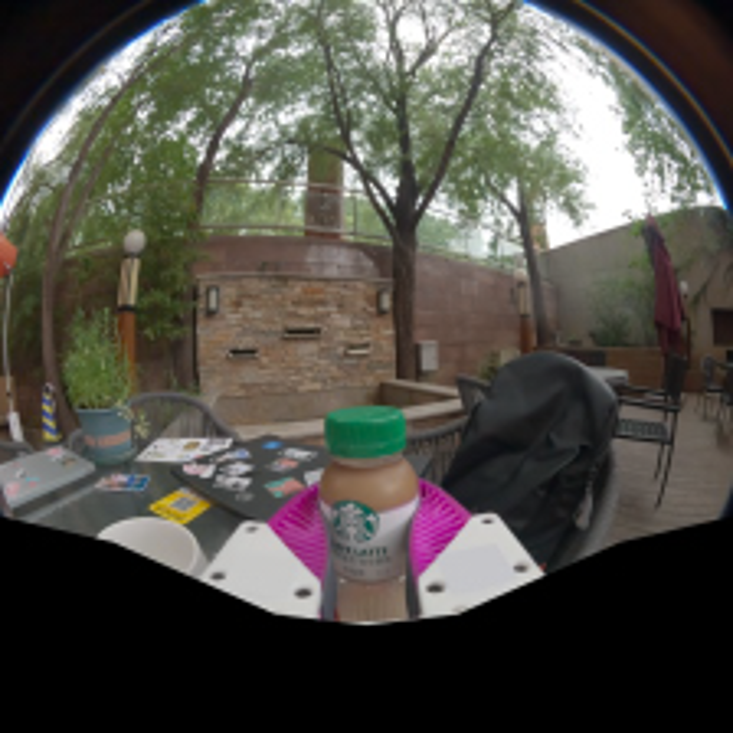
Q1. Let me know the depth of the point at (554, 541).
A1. 0.247 m.

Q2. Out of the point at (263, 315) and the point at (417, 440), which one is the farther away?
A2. The point at (263, 315).

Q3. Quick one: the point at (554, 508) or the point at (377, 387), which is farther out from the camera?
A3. The point at (377, 387).

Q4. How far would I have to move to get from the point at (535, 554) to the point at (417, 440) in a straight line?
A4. 0.414 m.

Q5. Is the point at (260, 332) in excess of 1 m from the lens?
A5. Yes.

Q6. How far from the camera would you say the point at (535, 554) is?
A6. 0.252 m.

